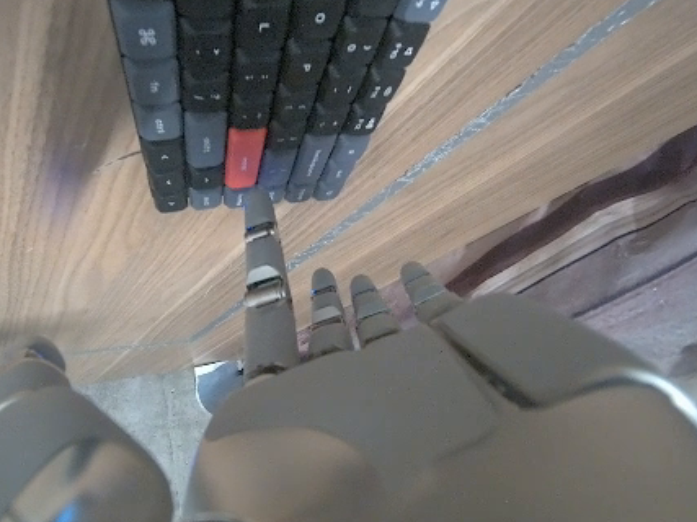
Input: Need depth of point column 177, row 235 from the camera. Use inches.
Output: From the viewpoint of this photo, point column 177, row 235 is 10.1 inches away.
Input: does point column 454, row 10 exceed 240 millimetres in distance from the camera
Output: No.
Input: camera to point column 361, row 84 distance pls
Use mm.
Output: The camera is separated from point column 361, row 84 by 163 millimetres.
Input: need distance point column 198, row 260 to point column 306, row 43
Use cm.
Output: Going straight from point column 198, row 260 to point column 306, row 43 covers 21.9 centimetres.
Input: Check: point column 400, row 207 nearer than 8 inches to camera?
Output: No.
